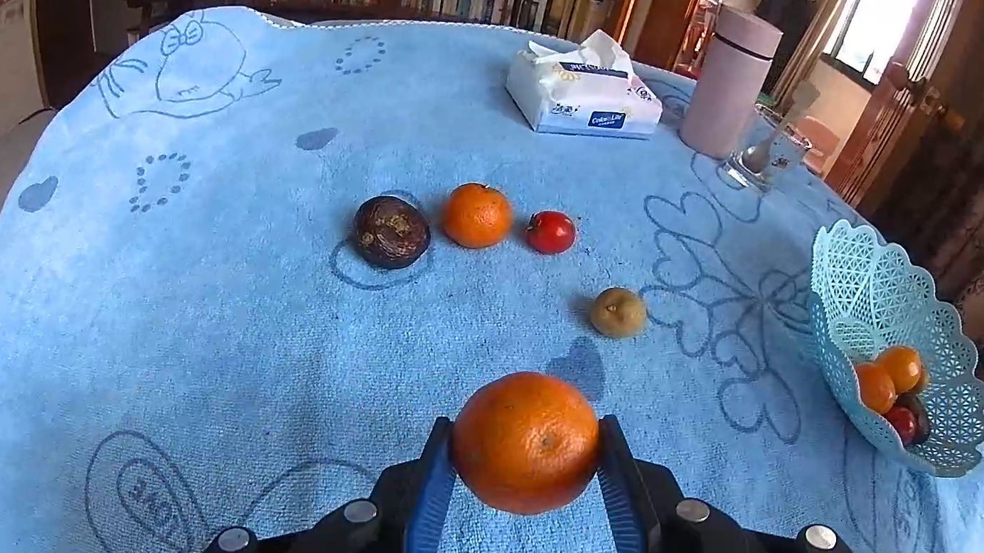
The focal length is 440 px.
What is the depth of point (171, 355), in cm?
16.0
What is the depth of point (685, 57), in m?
2.45
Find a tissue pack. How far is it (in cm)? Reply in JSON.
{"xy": [584, 97], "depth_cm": 33.4}
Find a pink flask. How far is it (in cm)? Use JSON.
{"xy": [730, 86], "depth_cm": 34.7}
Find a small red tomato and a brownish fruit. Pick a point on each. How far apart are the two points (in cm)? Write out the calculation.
Small red tomato: at (550, 232), depth ≈ 24.7 cm
Brownish fruit: at (618, 311), depth ≈ 21.6 cm
Difference across the image ≈ 5.6 cm
Depth difference = 24.7 - 21.6 = 3.1 cm
Straight-line distance = √(difference across the image² + depth difference²) = √(5.6² + 3.1²) = 6.4 cm
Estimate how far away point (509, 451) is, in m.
0.10
